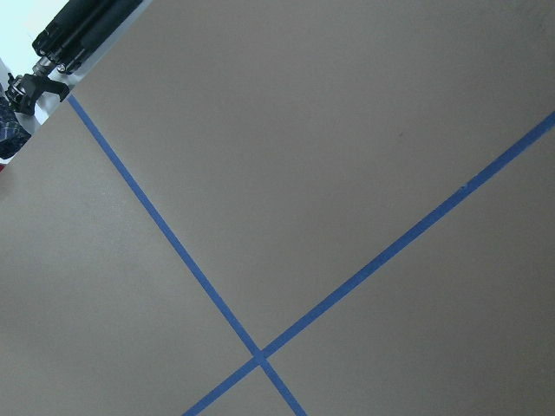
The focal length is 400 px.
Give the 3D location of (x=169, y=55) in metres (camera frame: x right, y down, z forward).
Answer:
(-0.125, -0.178, 0.465)

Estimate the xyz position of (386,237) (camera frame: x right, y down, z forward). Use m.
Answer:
(0.105, 0.026, 0.392)

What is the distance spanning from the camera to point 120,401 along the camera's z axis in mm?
471

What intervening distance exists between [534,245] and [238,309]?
291 millimetres

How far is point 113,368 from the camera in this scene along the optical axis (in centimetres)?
47.5

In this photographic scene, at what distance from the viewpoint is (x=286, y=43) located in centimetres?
42.6

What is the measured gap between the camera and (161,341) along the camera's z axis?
0.457 meters

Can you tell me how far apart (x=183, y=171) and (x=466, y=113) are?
297mm

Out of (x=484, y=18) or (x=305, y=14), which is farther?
(x=305, y=14)

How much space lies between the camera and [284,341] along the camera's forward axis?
0.418 metres

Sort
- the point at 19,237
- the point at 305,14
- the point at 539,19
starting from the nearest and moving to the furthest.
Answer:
the point at 539,19
the point at 305,14
the point at 19,237

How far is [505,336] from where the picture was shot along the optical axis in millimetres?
361

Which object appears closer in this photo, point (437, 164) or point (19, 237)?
point (437, 164)

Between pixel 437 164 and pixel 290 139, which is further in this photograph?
pixel 290 139

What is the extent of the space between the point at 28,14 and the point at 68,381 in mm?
558

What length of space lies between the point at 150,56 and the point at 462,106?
0.346 meters

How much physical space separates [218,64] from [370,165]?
20.3 centimetres

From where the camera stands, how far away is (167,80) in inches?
18.31

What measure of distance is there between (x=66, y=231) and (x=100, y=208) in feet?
0.188

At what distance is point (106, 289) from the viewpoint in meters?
0.480

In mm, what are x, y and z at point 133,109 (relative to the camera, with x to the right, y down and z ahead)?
(-171, -119, 477)

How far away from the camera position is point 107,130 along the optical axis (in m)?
0.486

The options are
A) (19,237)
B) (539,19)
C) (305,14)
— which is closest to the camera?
(539,19)
